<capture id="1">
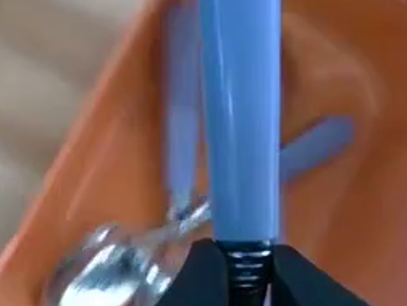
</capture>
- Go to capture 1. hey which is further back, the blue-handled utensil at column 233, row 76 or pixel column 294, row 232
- pixel column 294, row 232
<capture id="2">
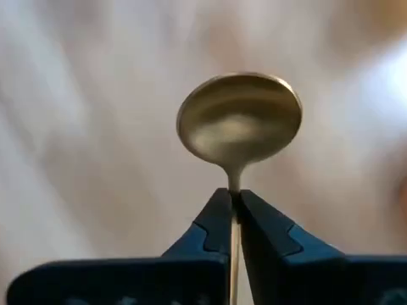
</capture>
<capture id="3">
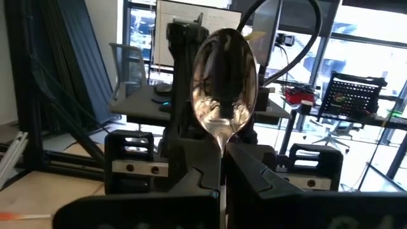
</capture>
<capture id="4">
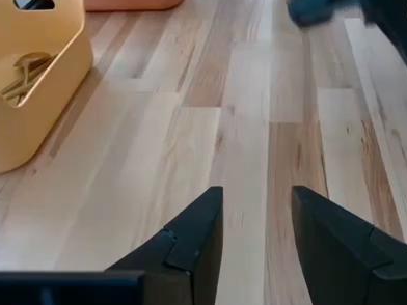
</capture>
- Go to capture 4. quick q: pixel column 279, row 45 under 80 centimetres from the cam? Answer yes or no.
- yes
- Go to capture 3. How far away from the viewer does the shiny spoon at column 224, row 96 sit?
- 11.9 centimetres
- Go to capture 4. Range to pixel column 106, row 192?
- 26.3 centimetres
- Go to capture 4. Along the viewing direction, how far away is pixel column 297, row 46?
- 37.1 centimetres
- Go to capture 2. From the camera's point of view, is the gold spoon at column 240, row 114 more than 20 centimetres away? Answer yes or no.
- no
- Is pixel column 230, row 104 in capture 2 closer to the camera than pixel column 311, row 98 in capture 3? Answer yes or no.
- yes
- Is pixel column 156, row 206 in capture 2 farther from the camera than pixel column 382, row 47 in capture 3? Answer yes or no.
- no
